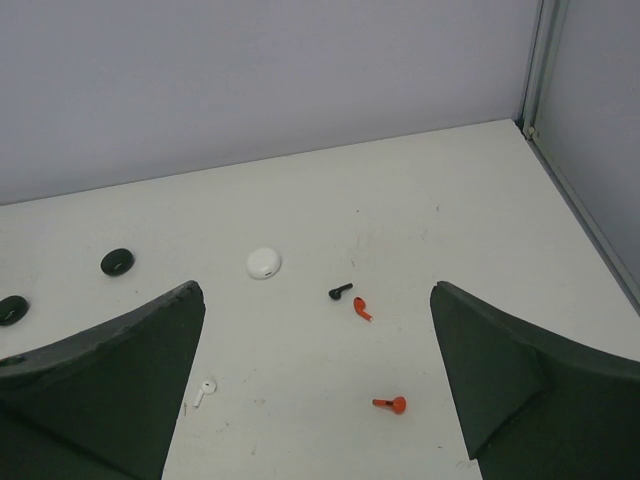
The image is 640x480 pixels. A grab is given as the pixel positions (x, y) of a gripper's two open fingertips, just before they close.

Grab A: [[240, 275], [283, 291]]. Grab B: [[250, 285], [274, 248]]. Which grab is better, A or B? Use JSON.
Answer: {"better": "B", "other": "slips"}

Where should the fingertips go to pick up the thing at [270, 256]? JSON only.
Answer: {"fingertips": [[242, 277], [287, 255]]}

